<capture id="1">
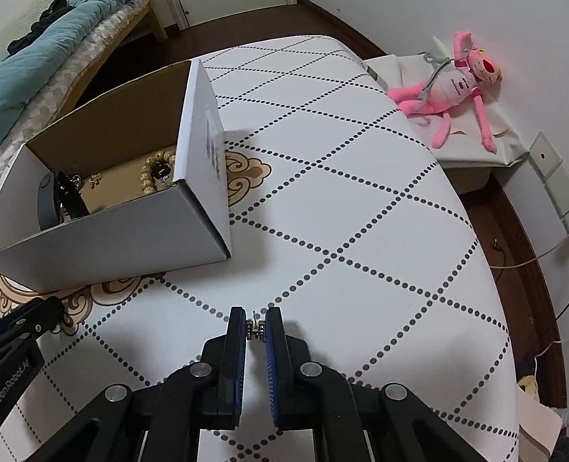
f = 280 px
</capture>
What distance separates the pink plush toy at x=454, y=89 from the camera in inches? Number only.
20.0
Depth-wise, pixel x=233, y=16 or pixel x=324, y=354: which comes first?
pixel x=324, y=354
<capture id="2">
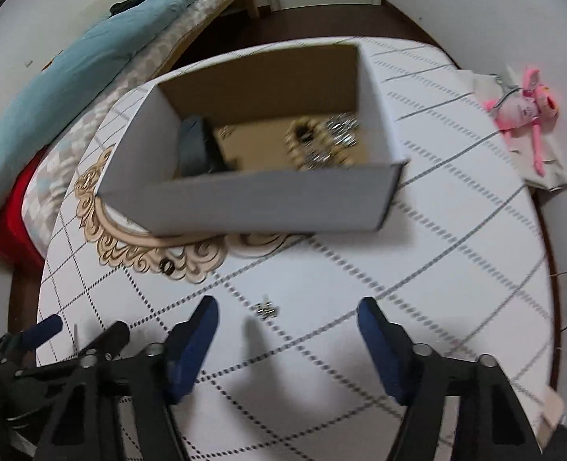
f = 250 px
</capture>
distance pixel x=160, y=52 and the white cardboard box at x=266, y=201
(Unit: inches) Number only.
26.5
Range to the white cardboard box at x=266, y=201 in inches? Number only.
5.0
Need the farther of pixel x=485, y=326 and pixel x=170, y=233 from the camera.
pixel x=170, y=233
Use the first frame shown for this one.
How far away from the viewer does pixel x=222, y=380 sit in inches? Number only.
2.9
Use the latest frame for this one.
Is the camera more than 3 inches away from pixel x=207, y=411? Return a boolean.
true
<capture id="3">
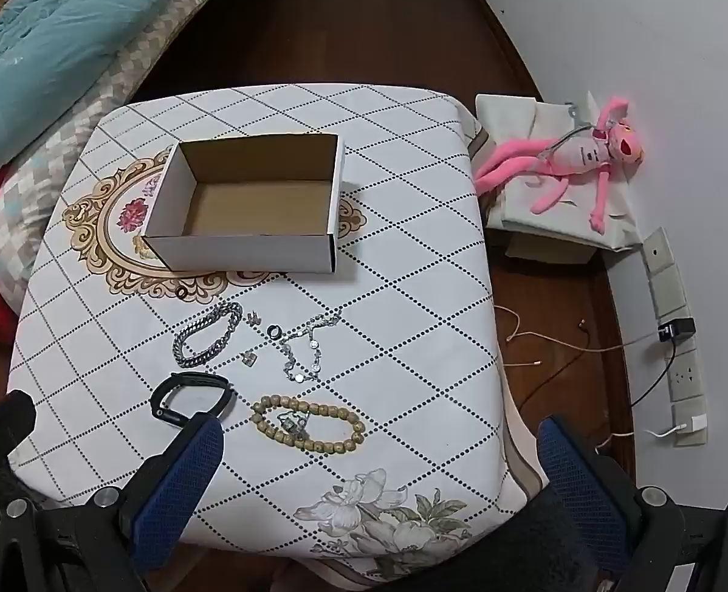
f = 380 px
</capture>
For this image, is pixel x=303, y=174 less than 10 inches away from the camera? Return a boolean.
false
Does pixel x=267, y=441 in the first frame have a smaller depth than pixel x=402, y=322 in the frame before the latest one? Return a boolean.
true
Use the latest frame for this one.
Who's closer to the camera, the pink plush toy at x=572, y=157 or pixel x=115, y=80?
pixel x=115, y=80
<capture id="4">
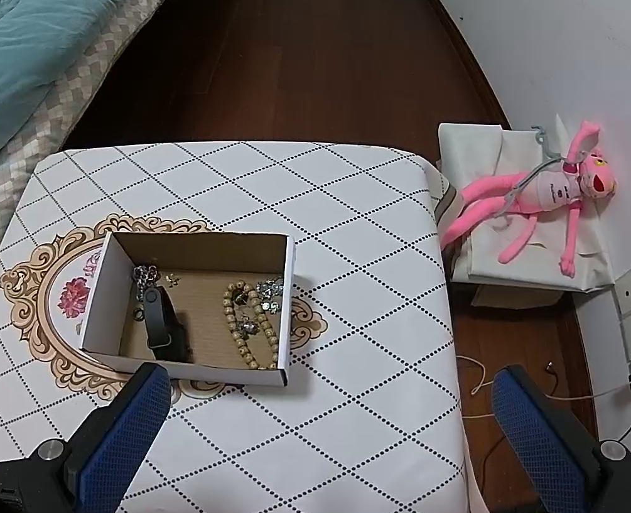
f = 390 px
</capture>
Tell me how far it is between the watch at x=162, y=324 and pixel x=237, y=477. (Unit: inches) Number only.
6.0
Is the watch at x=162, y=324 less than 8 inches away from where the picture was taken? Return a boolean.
false
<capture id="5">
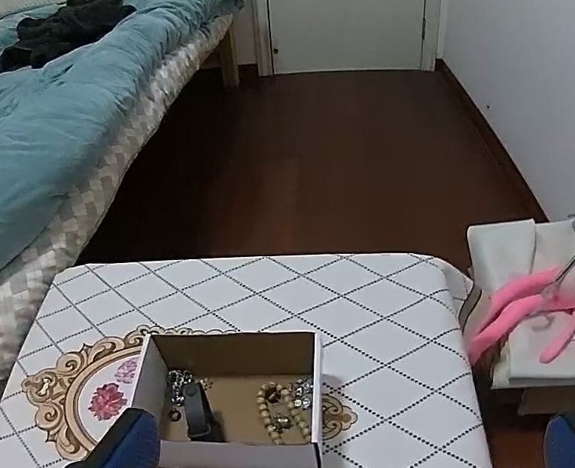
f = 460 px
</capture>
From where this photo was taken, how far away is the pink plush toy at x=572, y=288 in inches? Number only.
30.9
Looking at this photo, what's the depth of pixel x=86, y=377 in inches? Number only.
20.1
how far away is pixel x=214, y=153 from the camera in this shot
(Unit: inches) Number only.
70.5
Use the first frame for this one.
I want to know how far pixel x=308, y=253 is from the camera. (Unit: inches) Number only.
6.1
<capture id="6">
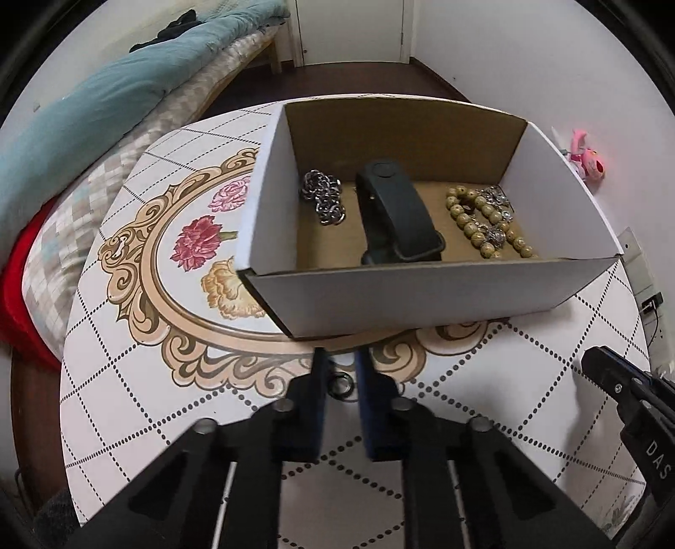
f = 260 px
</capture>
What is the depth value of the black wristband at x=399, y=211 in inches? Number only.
4.2
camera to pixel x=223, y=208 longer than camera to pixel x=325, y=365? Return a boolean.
true
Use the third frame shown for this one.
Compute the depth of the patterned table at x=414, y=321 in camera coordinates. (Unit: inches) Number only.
13.8
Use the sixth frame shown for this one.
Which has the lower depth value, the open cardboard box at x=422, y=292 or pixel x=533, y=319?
open cardboard box at x=422, y=292
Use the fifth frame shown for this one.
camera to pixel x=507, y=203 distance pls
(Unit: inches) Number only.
55.7
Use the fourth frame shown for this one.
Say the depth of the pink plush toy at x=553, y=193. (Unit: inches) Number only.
27.3
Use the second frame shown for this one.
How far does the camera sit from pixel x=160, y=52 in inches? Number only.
18.7
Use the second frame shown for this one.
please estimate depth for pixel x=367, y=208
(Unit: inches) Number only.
4.9
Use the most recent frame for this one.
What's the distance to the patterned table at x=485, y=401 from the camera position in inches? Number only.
4.5
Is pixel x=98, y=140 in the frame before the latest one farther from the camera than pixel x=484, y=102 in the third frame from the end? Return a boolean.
false
